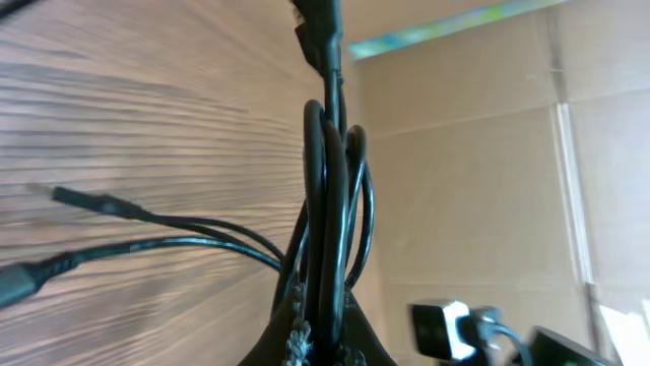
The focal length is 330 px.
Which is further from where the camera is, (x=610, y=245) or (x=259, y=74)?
(x=610, y=245)

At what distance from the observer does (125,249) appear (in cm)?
24.9

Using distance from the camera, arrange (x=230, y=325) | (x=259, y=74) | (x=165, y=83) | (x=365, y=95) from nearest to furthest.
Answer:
1. (x=165, y=83)
2. (x=230, y=325)
3. (x=259, y=74)
4. (x=365, y=95)

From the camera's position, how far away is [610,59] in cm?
66.1

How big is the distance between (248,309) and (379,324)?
510 millimetres

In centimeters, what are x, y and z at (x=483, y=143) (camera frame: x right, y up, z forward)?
(36.1, 9.0, 75.1)

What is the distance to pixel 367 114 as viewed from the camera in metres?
0.867

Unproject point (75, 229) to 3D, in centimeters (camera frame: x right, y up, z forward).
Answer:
(-16.8, -3.1, 22.0)

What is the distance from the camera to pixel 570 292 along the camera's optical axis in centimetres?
68.2

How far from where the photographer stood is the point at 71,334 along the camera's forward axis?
0.210m

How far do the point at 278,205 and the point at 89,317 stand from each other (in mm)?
257

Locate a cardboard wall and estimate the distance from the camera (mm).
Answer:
[477, 183], 755 mm

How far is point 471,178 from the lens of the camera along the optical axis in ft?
2.493

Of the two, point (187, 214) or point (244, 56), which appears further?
point (244, 56)

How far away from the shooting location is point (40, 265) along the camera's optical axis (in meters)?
0.199

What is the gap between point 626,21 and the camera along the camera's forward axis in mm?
653

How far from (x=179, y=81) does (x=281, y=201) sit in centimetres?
20.5

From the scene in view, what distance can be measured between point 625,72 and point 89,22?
879 mm
